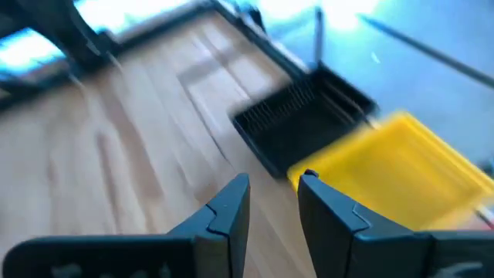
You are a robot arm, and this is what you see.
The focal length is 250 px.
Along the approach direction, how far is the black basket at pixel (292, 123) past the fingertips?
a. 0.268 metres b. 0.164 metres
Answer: a.
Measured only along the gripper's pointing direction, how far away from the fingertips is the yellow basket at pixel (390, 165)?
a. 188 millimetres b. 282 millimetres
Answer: a.
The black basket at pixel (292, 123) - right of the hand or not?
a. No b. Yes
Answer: b.
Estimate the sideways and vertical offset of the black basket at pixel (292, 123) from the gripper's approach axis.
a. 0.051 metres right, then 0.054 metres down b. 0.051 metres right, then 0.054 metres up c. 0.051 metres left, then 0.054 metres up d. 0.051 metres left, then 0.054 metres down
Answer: a.
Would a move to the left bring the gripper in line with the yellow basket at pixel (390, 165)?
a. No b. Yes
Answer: a.
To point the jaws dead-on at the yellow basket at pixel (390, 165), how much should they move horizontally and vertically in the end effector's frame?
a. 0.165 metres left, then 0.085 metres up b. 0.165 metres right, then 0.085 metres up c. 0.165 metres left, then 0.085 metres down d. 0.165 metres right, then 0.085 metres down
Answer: d.
